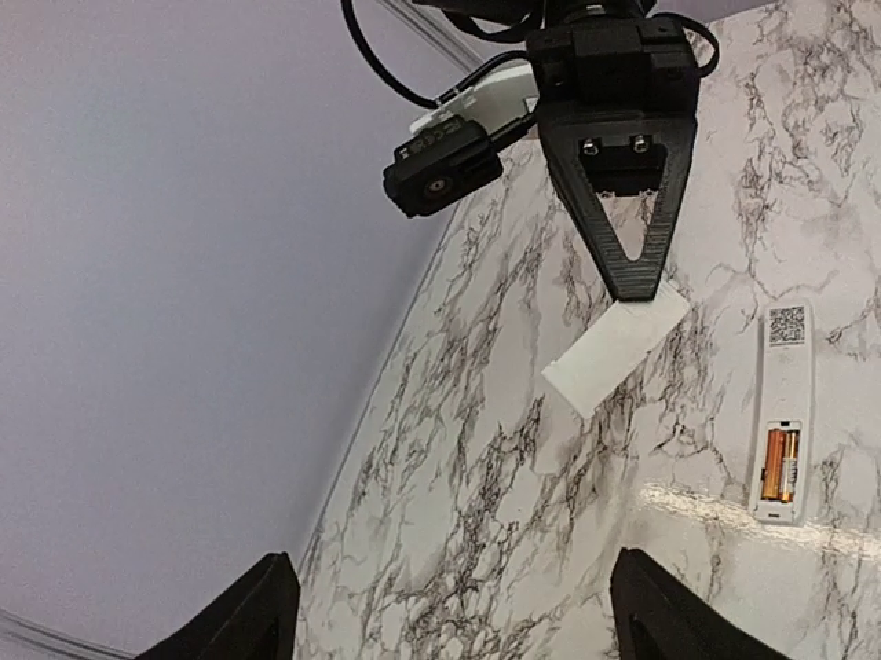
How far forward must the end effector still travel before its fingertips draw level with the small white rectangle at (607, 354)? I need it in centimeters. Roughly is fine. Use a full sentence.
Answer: The gripper's remaining advance to be level with the small white rectangle at (607, 354) is 9 centimetres.
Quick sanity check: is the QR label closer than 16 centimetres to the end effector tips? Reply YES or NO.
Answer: NO
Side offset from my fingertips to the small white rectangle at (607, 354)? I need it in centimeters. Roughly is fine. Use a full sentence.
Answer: Laterally, the small white rectangle at (607, 354) lies away from the gripper tips by 6 centimetres to the right.
